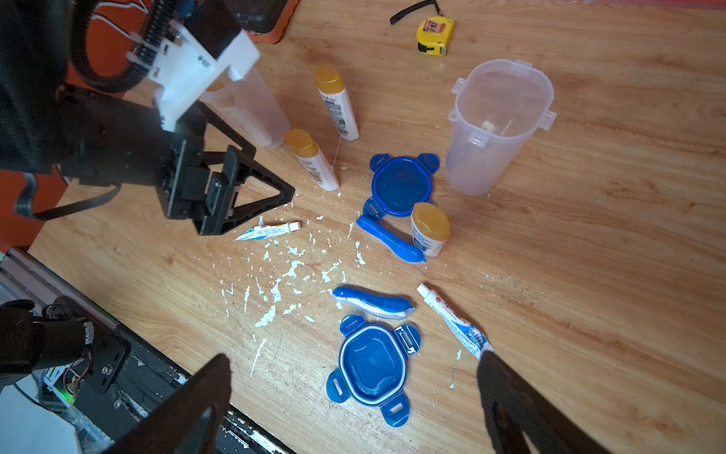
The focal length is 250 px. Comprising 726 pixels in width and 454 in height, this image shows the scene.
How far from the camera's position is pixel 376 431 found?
301 millimetres

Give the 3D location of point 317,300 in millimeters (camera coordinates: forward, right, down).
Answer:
(359, -53, 104)

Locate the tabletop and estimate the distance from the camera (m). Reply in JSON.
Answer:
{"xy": [589, 275], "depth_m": 0.295}

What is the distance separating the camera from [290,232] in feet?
1.27

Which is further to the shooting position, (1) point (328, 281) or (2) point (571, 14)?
(2) point (571, 14)

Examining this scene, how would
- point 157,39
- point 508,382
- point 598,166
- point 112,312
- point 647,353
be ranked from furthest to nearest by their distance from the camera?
point 112,312
point 598,166
point 647,353
point 157,39
point 508,382

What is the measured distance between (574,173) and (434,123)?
19.3cm

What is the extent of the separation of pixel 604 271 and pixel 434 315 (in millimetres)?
199

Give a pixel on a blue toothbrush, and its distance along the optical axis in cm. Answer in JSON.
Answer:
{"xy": [390, 237], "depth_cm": 34.0}

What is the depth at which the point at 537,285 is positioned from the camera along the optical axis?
0.998 feet

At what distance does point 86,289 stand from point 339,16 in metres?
0.67

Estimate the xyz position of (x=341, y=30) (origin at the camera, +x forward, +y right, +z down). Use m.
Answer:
(0.490, -0.026, -0.344)

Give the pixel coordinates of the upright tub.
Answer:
[499,125]

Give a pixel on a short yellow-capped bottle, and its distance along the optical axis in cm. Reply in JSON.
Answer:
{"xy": [429, 230], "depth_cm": 23.6}

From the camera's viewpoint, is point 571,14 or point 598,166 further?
point 571,14

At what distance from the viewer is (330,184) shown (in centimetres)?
37.9

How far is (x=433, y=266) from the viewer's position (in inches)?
13.29

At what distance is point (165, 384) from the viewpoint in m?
0.38

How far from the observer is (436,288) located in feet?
1.08

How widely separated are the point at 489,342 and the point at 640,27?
18.32 inches

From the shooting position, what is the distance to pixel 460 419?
0.28 meters
